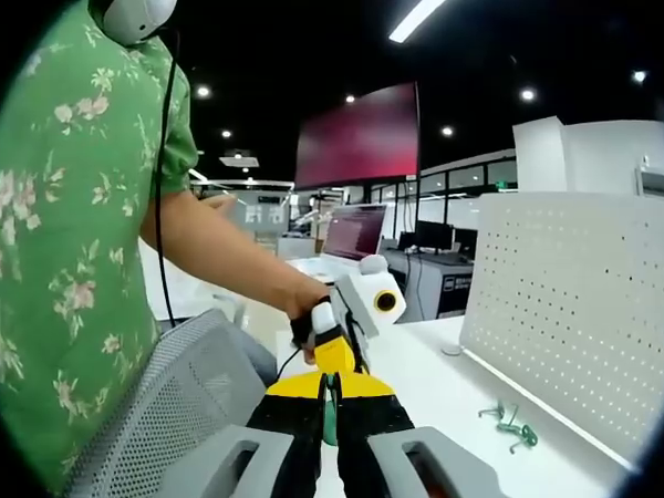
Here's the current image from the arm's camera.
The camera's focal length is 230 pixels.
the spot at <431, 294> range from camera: 2186 millimeters
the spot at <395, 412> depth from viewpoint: 63 millimeters
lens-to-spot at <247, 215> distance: 5376 millimeters
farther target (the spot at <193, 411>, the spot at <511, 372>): the spot at <511, 372>
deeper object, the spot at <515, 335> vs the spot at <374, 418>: the spot at <515, 335>
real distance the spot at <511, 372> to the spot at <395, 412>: 453 millimeters
